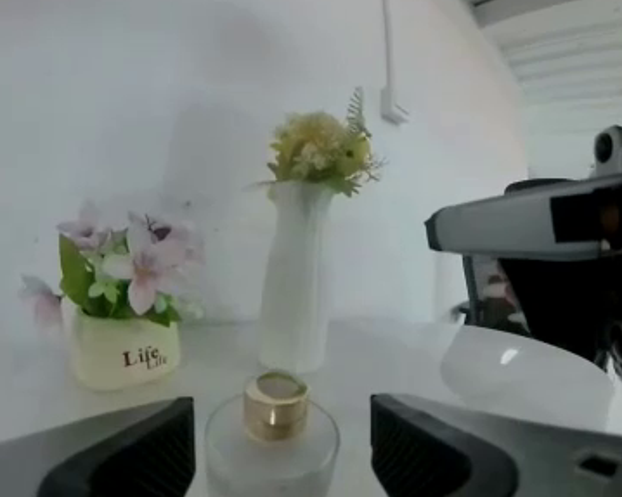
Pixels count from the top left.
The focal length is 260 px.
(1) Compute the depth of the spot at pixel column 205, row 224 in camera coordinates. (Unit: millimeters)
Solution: Around 401 millimeters.
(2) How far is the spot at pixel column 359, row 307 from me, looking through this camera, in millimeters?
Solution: Around 636 millimeters.
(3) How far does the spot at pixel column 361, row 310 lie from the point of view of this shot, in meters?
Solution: I'd say 0.639 meters.
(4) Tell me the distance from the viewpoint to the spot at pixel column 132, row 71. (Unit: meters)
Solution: That's 0.312 meters.
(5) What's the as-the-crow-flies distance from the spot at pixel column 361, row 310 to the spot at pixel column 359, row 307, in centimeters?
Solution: Close to 1.1 centimeters.
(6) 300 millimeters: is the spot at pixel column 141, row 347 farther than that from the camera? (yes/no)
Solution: No
